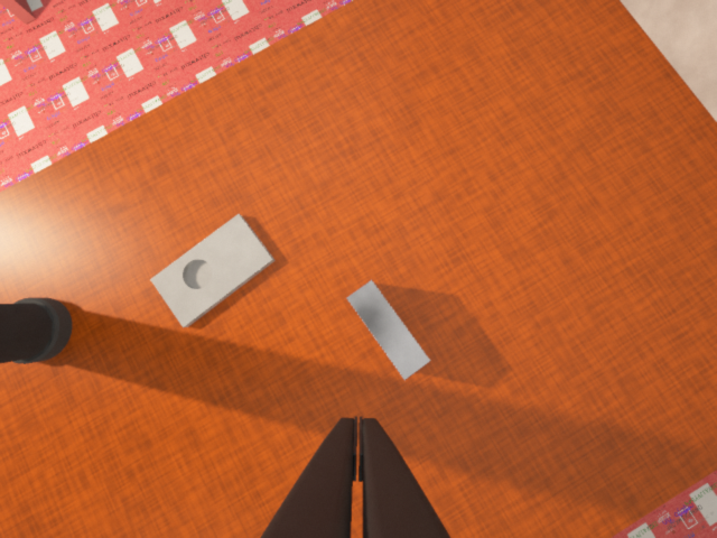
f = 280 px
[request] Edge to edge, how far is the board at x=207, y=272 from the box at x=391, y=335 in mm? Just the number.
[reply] 120
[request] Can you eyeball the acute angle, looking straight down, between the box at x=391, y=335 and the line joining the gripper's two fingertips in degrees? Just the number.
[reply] 53
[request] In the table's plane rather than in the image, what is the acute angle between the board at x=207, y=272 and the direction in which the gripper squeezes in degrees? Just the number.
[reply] 39
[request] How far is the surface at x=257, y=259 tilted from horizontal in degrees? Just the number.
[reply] 0
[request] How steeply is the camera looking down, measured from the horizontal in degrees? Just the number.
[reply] 84
